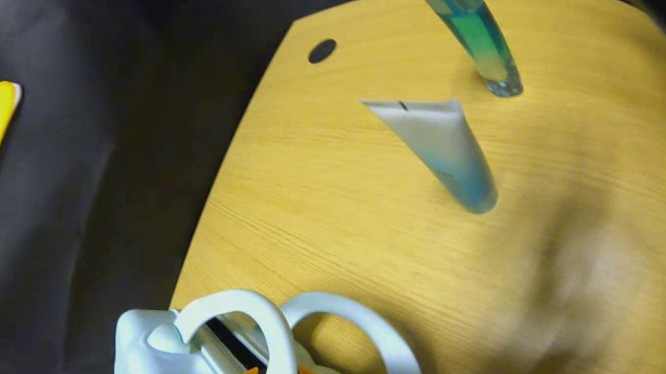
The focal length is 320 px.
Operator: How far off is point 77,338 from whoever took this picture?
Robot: It's 30.3 centimetres away.
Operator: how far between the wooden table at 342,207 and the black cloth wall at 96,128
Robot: approx 33.3 centimetres
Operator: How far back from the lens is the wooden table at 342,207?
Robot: Roughly 29.6 centimetres from the viewpoint.
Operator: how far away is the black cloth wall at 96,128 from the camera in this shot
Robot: Maybe 31.8 centimetres.
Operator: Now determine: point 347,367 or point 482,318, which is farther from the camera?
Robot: The more distant is point 347,367.
